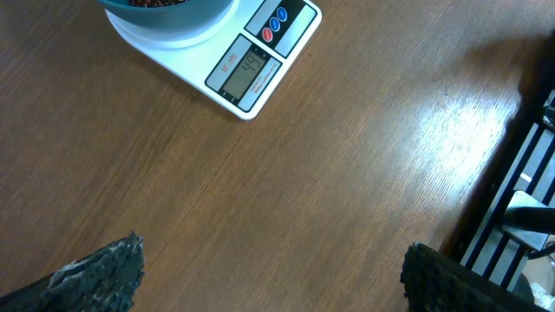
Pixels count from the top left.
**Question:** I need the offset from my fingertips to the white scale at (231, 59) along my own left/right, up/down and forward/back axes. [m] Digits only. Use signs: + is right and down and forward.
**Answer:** -0.048, -0.034, 0.241

